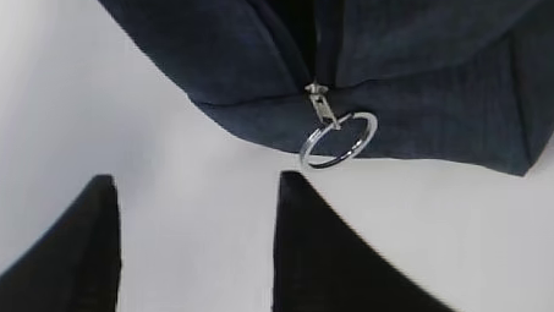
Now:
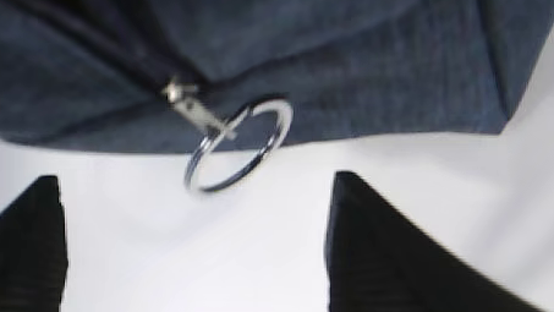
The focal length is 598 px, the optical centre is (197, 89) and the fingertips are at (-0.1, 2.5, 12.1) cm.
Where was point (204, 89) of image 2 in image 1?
[330, 91]
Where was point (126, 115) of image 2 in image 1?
[276, 100]
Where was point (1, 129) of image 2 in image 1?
[205, 90]
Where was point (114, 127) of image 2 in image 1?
[266, 107]
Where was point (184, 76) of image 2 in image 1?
[322, 79]
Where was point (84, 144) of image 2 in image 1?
[241, 117]
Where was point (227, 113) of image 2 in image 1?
[338, 113]
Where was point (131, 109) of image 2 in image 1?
[281, 96]
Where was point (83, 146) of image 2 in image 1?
[240, 118]
